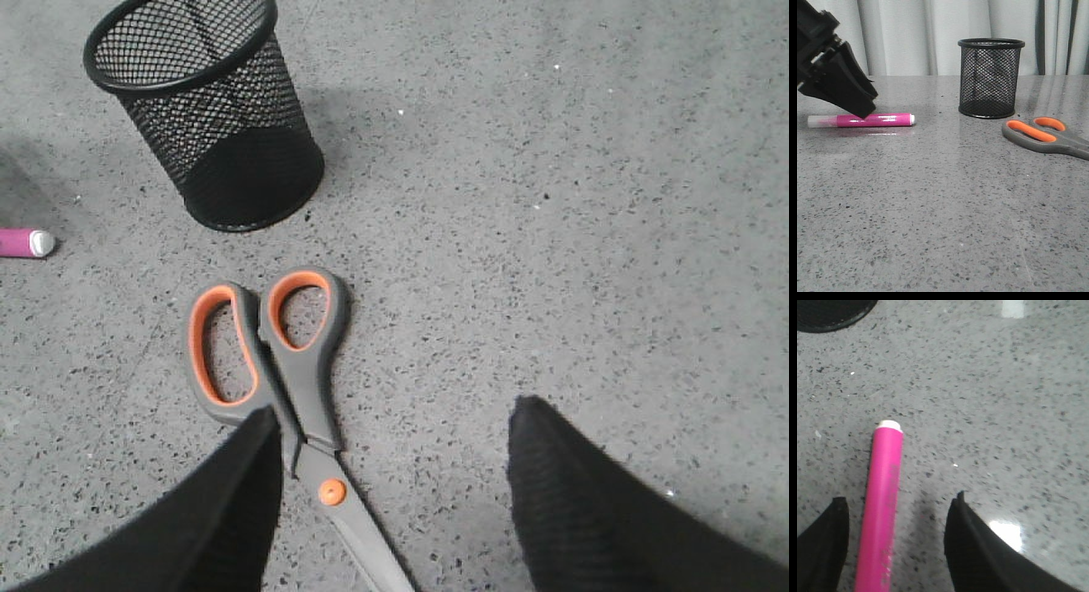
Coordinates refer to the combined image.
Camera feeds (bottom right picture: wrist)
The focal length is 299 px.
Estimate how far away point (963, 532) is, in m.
0.093
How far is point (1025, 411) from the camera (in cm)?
16.9
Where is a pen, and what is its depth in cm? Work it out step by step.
Position in the image: (881, 501)
Edge pixels: (864, 505), (895, 507)
Apparent span = sqrt((895 - 864)^2 + (507 - 505)^2) = 31 px
True span ≈ 1.5 cm
Depth = focal length * true span / apparent span = 299 * 1.5 / 31 = 14.5 cm
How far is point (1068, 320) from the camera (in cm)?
18.8
